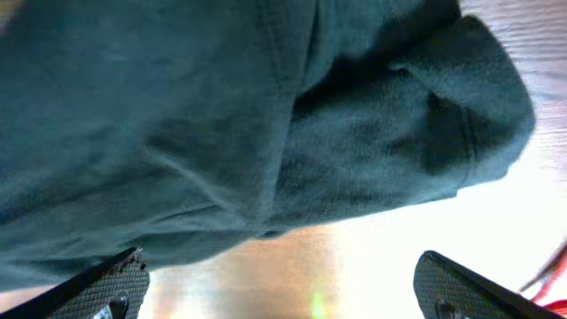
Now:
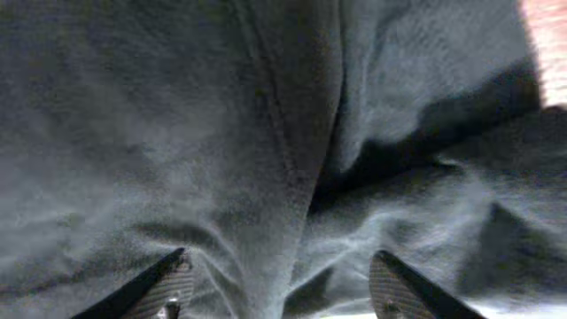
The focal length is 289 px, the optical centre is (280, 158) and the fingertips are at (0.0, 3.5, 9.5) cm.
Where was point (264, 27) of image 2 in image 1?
out of view
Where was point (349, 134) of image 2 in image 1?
[322, 47]
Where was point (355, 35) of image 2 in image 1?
out of view
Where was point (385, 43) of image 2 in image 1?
out of view
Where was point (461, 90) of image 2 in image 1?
[402, 14]
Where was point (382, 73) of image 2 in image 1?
[346, 1]
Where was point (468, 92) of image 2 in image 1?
[407, 15]
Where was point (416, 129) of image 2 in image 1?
[373, 46]
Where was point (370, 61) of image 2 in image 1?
out of view
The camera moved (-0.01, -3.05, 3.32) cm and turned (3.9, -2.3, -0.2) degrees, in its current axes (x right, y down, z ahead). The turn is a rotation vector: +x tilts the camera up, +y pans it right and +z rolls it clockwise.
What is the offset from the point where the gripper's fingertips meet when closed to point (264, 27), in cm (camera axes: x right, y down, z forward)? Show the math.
Same point in image 1: out of view, so can't triangulate
Depth ≈ 8.0 cm
Right of the camera = (x − centre x) × depth / focal length = (264 − 280) × 8.0 / 289 = -0.4 cm
Down from the camera = (y − centre y) × depth / focal length = (27 − 158) × 8.0 / 289 = -3.6 cm
From the fingertips = (right, down, depth) − fingertips = (-0.4, -3.6, 8.0) − (0.0, 3.5, 9.5) = (-0.4, -7.1, -1.5) cm
Would the fingertips close on that exact spot? no
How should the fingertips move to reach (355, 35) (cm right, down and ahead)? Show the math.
Same point in image 1: out of view, so can't triangulate
Depth ≈ 8.2 cm
Right of the camera = (x − centre x) × depth / focal length = (355 − 280) × 8.2 / 289 = 2.1 cm
Down from the camera = (y − centre y) × depth / focal length = (35 − 158) × 8.2 / 289 = -3.5 cm
From the fingertips = (right, down, depth) − fingertips = (2.1, -3.5, 8.2) − (0.0, 3.5, 9.5) = (2.1, -7.0, -1.3) cm
Would the fingertips close on that exact spot? no
